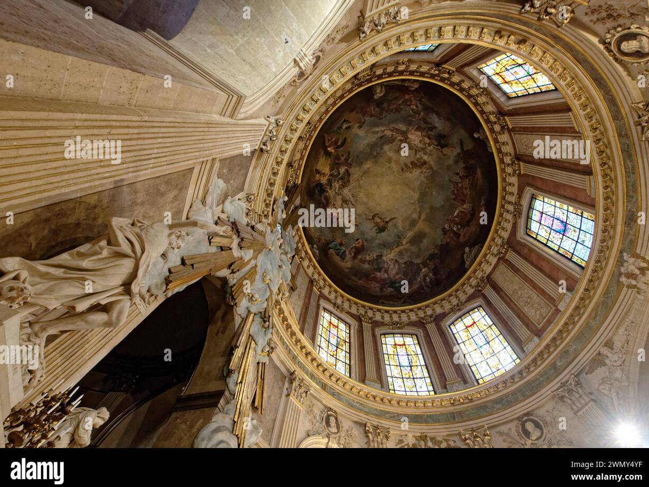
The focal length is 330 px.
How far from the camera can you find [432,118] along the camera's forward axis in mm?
13838

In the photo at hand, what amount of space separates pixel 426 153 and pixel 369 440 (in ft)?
39.0

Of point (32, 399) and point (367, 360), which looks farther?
point (367, 360)

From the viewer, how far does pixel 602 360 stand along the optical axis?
8616 millimetres

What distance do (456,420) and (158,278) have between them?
994 centimetres

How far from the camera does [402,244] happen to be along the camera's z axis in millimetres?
16165

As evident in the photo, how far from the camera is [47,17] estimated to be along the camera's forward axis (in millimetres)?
3059

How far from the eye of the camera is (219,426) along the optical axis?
527cm

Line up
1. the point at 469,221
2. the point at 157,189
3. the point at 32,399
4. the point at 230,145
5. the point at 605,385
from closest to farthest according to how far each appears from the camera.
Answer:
the point at 32,399 → the point at 157,189 → the point at 230,145 → the point at 605,385 → the point at 469,221

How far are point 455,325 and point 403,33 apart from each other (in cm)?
1082

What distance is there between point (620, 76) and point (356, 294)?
11.0 m

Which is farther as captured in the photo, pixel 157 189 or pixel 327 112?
pixel 327 112

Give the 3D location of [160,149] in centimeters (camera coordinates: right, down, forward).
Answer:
(-211, -122, 425)

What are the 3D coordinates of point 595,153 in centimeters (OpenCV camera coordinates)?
(718, -238, 864)

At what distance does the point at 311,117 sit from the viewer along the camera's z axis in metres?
8.78

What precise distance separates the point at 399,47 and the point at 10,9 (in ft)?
22.3

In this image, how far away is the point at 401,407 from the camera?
34.1 ft

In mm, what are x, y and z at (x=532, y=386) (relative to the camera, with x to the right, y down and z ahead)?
(6183, 4248, 9701)

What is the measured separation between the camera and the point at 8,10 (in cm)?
272

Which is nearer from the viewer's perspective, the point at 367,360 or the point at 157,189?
the point at 157,189

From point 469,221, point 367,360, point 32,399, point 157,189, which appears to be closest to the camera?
point 32,399

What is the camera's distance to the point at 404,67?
35.4 feet

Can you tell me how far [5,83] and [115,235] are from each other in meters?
1.56
